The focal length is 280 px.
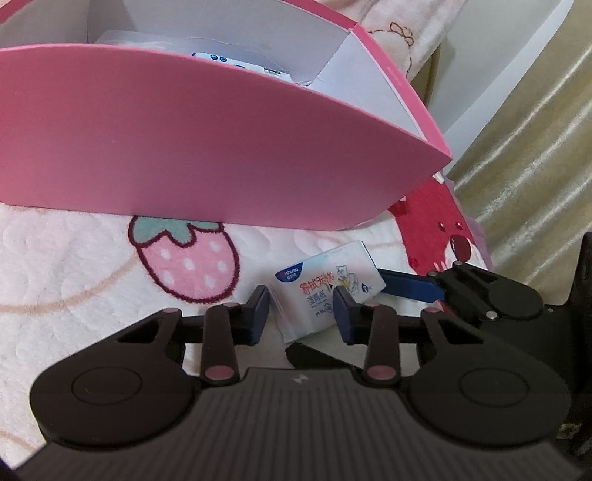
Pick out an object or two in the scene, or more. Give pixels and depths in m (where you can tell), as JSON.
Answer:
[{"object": "pink box", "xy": [207, 155], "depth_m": 0.115}, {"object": "curtain", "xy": [529, 148], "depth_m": 0.451}, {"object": "blue-and-white packet", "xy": [245, 66]}, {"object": "white wet-wipe pack", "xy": [326, 292]}]

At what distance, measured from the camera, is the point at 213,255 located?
0.161 meters

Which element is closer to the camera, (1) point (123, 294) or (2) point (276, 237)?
(1) point (123, 294)

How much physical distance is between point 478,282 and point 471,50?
725mm

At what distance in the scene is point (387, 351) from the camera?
69 millimetres

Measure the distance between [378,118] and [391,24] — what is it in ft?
0.903

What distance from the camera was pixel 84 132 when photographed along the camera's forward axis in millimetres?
81

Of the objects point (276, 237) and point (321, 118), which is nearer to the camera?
point (321, 118)

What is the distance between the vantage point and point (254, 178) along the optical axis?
0.138 m

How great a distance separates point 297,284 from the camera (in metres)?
0.157

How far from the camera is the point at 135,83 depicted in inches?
2.82

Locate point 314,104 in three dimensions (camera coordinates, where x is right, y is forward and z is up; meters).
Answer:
(0.006, 0.099, 0.048)

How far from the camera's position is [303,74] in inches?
11.47

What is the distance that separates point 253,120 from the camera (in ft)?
0.333

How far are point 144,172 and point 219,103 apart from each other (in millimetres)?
54

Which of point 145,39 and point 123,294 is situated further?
point 145,39

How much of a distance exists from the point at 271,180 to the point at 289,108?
48mm

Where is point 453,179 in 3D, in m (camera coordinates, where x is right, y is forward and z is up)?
(0.379, 0.594, 0.120)
